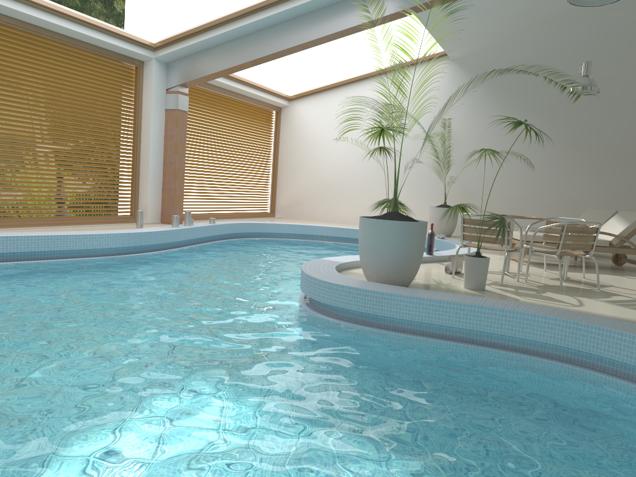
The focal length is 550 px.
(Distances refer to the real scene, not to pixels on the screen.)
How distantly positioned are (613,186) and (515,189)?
6.54 ft

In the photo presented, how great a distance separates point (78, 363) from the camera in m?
3.34

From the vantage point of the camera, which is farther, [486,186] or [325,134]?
[325,134]

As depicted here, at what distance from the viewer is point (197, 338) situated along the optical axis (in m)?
4.02

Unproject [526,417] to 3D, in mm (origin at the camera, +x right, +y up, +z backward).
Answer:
(1122, -965, -2965)

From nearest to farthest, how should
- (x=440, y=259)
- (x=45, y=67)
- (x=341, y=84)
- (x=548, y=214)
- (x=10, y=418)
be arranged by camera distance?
1. (x=10, y=418)
2. (x=440, y=259)
3. (x=45, y=67)
4. (x=548, y=214)
5. (x=341, y=84)

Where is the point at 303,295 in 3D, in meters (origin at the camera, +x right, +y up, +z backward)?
(-0.15, -0.61, -5.82)

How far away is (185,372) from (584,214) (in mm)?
9175

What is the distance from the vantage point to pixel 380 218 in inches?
207

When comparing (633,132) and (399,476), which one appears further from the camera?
(633,132)

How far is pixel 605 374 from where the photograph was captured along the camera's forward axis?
379 centimetres

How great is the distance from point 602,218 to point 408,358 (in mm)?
7476

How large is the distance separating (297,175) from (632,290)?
32.9 ft

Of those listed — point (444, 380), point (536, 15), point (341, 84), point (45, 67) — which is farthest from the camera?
point (341, 84)

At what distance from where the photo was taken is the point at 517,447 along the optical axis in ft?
8.53

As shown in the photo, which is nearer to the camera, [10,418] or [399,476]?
[399,476]

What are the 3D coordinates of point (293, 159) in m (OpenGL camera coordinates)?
(-0.67, 2.14, -15.00)

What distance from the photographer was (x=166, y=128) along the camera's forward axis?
34.6 feet

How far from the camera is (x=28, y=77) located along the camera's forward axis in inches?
332

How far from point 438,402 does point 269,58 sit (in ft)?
26.1

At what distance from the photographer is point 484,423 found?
9.34 feet

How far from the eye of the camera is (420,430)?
271 cm

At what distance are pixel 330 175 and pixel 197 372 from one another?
11.6 m
